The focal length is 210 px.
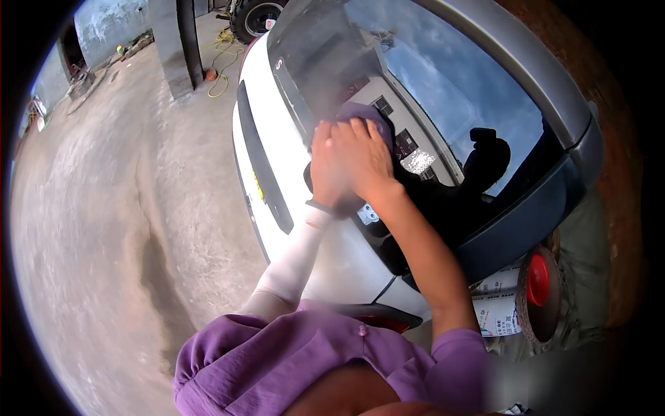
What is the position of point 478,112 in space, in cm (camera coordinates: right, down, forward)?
(72.5, -48.4, 79.6)

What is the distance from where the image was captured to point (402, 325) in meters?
0.461

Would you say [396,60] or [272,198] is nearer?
[272,198]

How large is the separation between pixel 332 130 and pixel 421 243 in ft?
0.814

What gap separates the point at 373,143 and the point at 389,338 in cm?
29.8

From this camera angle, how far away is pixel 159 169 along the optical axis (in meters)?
1.376

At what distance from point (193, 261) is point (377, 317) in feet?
4.505

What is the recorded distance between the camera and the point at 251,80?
1.903ft

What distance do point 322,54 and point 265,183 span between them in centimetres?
59.2

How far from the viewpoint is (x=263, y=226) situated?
0.890 m

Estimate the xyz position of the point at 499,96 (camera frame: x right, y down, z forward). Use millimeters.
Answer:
(859, -585, 727)

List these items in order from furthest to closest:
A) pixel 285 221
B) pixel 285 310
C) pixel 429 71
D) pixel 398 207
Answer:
1. pixel 429 71
2. pixel 285 221
3. pixel 285 310
4. pixel 398 207

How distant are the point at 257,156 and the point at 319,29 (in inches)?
23.86

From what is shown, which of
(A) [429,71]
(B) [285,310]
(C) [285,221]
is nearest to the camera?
(B) [285,310]

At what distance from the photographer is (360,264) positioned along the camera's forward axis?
1.509ft

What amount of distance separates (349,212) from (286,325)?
25.8cm

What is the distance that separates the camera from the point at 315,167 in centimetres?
38.5

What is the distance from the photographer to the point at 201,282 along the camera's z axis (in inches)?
47.59

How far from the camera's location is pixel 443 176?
1333mm

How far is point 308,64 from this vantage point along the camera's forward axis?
0.669m

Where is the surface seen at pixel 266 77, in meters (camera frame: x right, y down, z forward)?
(-0.205, -0.405, 0.537)

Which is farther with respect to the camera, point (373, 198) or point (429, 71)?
point (429, 71)
